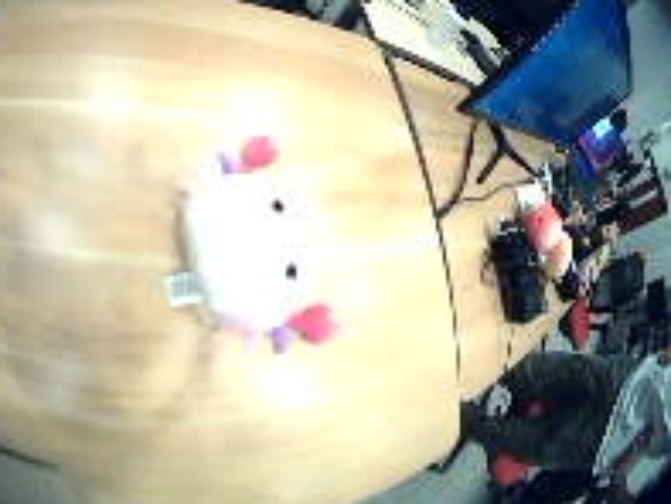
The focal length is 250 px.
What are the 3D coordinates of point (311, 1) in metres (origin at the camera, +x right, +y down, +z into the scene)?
(-0.085, -1.226, 0.859)

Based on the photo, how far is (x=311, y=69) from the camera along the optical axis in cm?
31.7

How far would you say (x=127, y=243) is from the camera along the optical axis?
194 millimetres

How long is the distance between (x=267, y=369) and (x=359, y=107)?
1.193 feet

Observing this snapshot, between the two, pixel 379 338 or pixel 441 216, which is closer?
pixel 379 338

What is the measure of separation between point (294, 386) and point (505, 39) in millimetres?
2322

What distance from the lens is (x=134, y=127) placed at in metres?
0.20

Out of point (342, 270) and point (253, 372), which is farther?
point (342, 270)

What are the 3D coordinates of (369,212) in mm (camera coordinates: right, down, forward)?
(44, -48, 327)

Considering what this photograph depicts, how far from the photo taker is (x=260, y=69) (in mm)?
275

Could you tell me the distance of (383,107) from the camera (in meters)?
0.38

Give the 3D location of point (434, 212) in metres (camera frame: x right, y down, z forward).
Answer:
(0.182, -0.063, 0.461)

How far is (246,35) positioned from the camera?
10.61 inches

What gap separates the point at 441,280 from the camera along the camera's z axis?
370 mm

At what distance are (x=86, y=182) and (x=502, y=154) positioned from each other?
86.7cm

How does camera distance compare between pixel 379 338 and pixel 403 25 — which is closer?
pixel 379 338

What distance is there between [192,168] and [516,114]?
0.58 meters

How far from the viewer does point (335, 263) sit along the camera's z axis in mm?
294

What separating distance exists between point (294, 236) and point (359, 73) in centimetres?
34.9

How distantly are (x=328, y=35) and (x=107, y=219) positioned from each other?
1.489 feet

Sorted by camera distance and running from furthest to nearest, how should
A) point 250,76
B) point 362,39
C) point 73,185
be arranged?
point 362,39 > point 250,76 > point 73,185

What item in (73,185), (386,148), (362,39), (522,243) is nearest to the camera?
(73,185)

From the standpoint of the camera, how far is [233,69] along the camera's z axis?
0.839 feet
